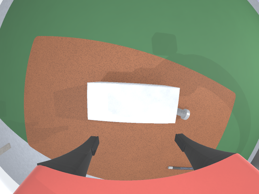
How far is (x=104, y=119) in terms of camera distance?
15.9 centimetres

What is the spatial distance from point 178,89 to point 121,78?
120 millimetres

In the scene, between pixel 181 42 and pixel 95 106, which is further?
pixel 181 42

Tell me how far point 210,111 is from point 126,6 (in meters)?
0.35

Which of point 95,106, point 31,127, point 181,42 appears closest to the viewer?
point 95,106

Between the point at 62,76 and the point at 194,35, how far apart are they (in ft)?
1.13

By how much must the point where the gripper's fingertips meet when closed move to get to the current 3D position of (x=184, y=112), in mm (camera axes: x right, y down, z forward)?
(114, -10, 117)

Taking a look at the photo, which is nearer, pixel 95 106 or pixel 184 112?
pixel 95 106

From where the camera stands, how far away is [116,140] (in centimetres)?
24.9

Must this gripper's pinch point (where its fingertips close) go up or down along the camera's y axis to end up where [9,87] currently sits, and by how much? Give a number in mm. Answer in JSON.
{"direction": "up", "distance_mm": 78}

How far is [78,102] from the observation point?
0.23 meters

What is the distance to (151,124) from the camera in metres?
0.24

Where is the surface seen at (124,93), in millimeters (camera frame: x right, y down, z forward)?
(-7, -4, 153)

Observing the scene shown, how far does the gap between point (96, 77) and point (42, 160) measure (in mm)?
2037

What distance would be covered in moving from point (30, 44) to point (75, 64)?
196 millimetres

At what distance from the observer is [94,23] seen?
206mm

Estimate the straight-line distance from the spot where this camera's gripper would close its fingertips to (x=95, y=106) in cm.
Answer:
8.3

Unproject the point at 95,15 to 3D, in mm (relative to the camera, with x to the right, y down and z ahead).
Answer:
(-81, -195, 202)

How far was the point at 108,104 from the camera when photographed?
15.6 cm

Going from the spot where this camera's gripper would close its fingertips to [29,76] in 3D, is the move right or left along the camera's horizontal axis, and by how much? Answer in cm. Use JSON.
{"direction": "left", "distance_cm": 30.3}

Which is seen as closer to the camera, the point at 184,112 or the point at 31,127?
the point at 184,112

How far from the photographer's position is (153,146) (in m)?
0.25

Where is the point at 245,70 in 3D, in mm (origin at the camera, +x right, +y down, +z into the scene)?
(422, -95, 226)

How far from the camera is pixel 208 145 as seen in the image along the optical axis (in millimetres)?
262

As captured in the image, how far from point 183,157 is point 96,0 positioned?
500 mm

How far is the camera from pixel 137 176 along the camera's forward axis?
27.2 centimetres

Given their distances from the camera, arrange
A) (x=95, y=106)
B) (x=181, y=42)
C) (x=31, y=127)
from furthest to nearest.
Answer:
1. (x=31, y=127)
2. (x=181, y=42)
3. (x=95, y=106)
